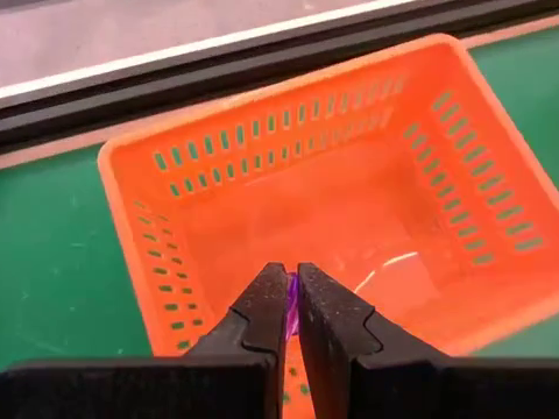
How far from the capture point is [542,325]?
0.19m

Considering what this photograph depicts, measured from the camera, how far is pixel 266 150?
0.18 metres

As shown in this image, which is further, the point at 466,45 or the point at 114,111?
the point at 466,45

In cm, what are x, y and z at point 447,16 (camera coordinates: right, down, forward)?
(9.9, -11.4, 22.8)

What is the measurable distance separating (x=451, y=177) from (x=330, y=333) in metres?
0.14

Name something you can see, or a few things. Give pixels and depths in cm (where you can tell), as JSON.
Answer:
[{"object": "black frame rail", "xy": [114, 94], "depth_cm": 20.0}, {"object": "orange basket", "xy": [348, 199], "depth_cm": 19.4}, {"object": "purple trinket", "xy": [291, 309]}]

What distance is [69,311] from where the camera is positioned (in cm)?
17.3

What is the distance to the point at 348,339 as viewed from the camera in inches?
2.54

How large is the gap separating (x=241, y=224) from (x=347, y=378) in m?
0.13

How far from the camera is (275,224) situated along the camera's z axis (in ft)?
0.62

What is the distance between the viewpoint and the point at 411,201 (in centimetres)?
19.6

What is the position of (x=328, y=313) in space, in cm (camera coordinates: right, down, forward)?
(1.0, 2.0, 7.4)

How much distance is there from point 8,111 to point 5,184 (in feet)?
0.13

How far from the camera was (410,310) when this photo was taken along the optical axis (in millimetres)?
178

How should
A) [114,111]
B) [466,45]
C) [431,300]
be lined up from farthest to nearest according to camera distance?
[466,45]
[114,111]
[431,300]

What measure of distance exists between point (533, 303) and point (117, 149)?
0.500 feet

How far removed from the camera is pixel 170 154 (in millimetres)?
153

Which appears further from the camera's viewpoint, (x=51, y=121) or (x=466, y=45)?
(x=466, y=45)
